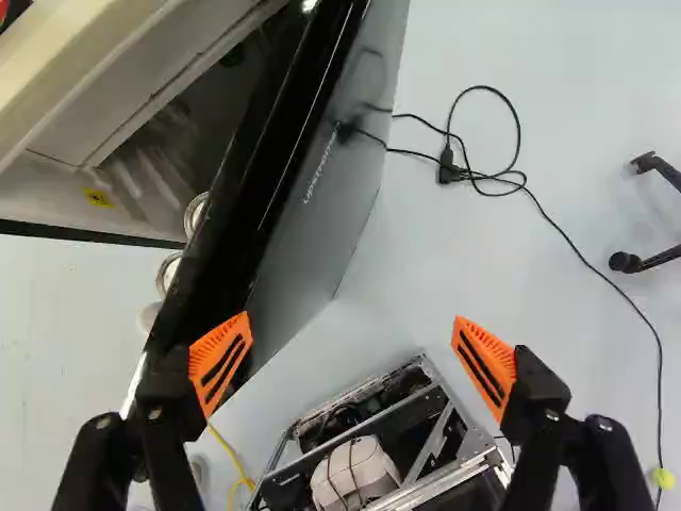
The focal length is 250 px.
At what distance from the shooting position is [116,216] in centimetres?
32.1

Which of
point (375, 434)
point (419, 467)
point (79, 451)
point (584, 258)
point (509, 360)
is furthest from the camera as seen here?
point (584, 258)

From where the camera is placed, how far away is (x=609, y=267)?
2.950 ft

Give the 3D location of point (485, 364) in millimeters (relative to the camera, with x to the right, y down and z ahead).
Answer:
(73, 53, 137)

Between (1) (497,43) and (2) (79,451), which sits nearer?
(2) (79,451)

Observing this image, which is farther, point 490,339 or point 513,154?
point 513,154

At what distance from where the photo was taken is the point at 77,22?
15.4cm

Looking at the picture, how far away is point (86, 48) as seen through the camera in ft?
0.53

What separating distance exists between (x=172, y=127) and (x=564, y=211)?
4.049ft

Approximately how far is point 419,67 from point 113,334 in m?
1.55

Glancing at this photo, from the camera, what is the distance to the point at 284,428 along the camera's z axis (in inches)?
37.19

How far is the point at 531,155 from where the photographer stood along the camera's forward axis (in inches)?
36.01

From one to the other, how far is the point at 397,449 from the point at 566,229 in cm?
93.5

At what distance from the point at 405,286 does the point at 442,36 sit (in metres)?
0.94

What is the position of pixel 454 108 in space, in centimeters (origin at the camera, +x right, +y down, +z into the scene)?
(38.5, -58.7, 93.0)

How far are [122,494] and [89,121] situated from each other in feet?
1.12

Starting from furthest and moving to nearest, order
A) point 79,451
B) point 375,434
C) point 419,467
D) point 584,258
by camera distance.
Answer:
1. point 584,258
2. point 375,434
3. point 419,467
4. point 79,451

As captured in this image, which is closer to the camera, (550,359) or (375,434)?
(375,434)

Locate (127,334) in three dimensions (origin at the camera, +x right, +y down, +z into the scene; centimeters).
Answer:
(-86.1, 26.1, 96.4)

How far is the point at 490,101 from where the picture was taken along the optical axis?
922 mm

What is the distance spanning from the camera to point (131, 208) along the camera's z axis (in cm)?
35.7

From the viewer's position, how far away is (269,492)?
0.59m

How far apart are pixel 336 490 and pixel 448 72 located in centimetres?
129.6
